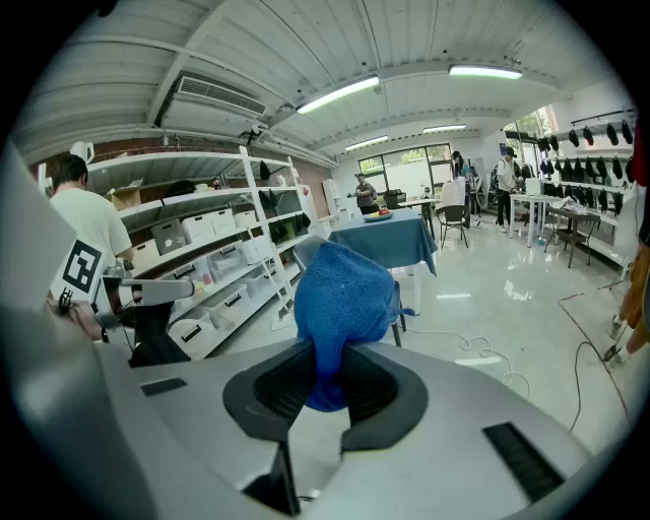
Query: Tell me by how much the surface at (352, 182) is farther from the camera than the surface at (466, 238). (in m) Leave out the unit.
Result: 3.04
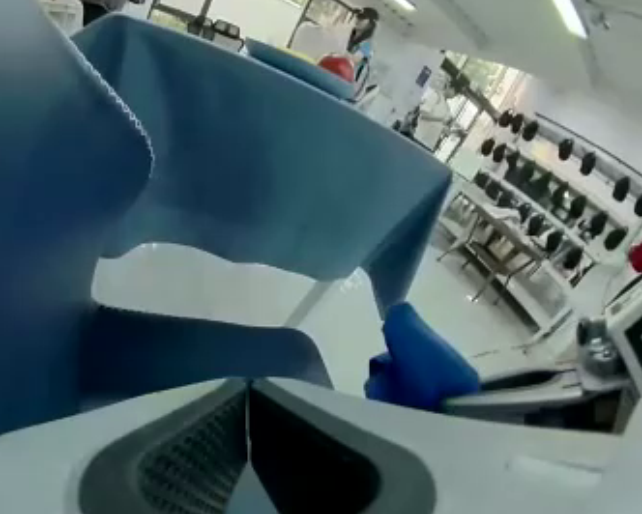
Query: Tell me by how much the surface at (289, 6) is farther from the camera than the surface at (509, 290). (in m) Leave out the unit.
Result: 0.84
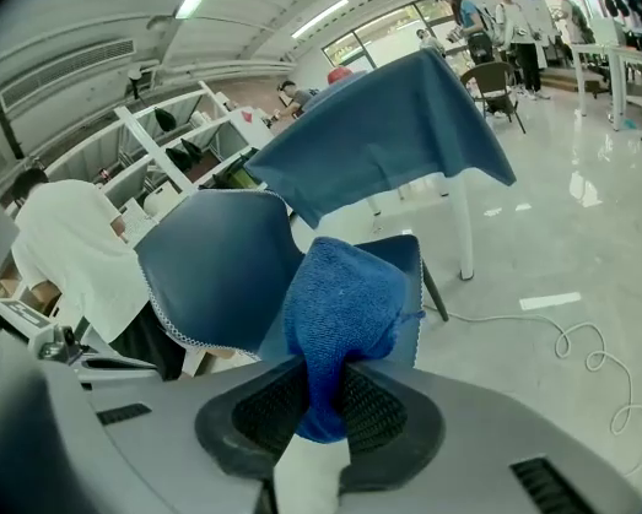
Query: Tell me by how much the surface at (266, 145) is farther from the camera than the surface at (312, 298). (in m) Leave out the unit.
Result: 0.38
